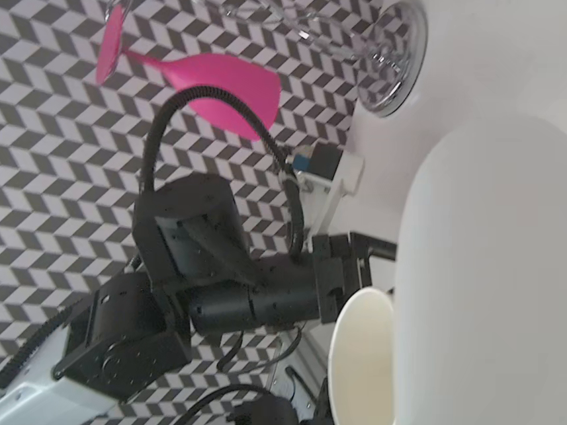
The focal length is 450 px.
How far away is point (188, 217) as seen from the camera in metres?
0.32

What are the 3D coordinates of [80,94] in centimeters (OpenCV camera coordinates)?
(-24.7, -13.9, 63.0)

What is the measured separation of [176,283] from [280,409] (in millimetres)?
232

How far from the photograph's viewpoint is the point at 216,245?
1.070 ft

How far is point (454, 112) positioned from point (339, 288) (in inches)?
9.53

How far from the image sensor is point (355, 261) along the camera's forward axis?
1.132ft

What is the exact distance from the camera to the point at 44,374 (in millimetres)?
355

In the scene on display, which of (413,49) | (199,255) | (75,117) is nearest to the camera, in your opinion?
(199,255)

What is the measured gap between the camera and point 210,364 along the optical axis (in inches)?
30.78

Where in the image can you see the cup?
(360, 374)

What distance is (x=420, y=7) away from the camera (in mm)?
548

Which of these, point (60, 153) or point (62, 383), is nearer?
point (62, 383)

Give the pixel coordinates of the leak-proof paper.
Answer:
(503, 317)

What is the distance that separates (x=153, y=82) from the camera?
64.7 centimetres

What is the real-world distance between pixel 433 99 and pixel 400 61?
8.3 centimetres

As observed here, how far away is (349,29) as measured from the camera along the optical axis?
707 millimetres

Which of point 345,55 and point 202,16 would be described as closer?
point 202,16

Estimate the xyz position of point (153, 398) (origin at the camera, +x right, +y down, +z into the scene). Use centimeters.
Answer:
(-19.5, 27.8, 76.4)

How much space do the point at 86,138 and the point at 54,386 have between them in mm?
367
